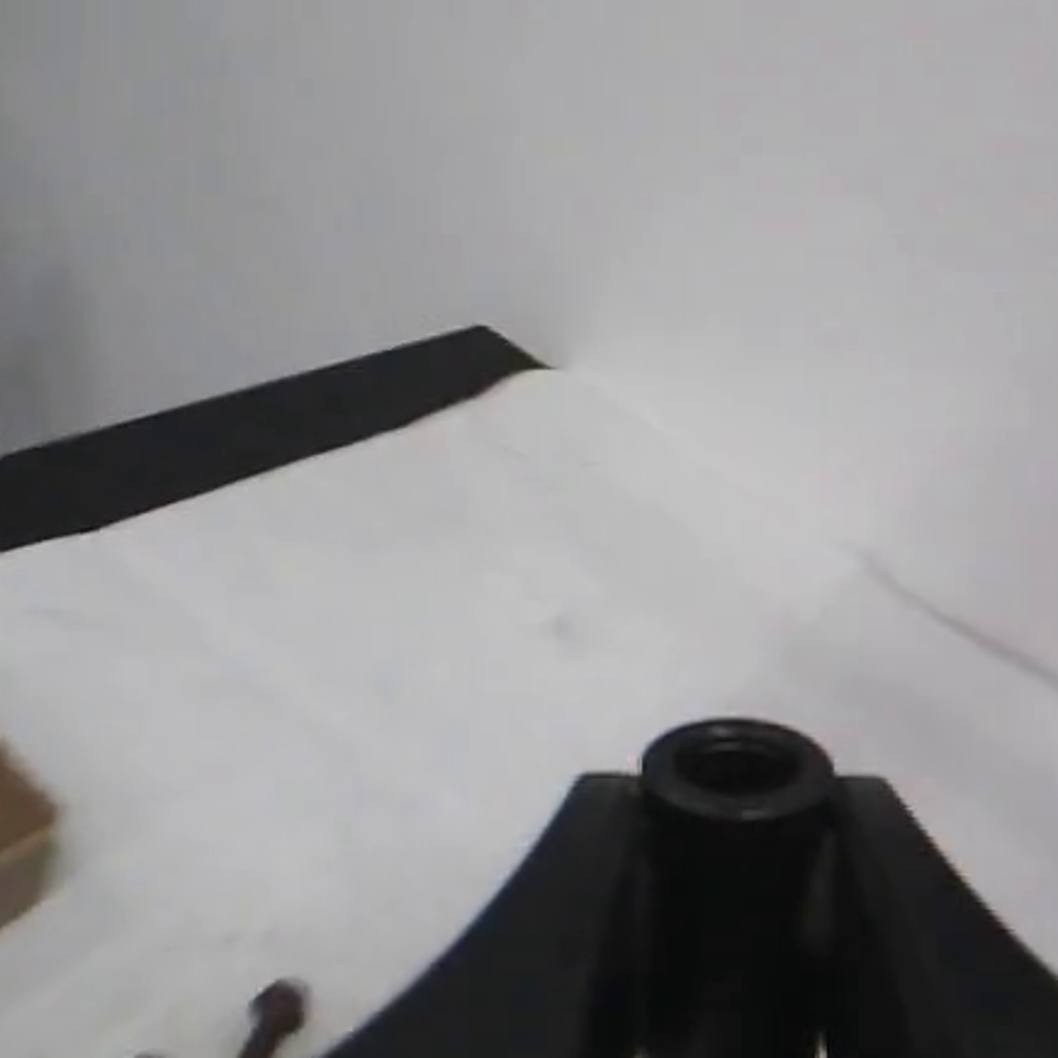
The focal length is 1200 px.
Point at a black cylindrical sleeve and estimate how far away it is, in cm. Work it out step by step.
Pixel: (733, 983)
Endpoints: (642, 926), (831, 924)
Span in pixels = sqrt((831 - 642)^2 + (926 - 924)^2) = 189 px
True span: about 1.6 cm
Depth = focal length * true span / span in pixels = 1200 * 1.6 / 189 = 10.2 cm
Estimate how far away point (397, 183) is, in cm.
81.9
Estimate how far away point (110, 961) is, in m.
0.45
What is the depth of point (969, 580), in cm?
75.0
